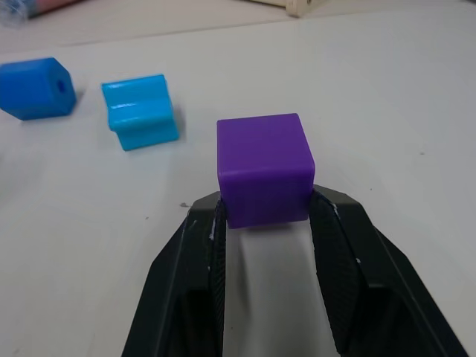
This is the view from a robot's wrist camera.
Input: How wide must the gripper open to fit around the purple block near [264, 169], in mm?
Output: 29 millimetres
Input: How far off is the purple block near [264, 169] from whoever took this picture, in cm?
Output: 9 centimetres
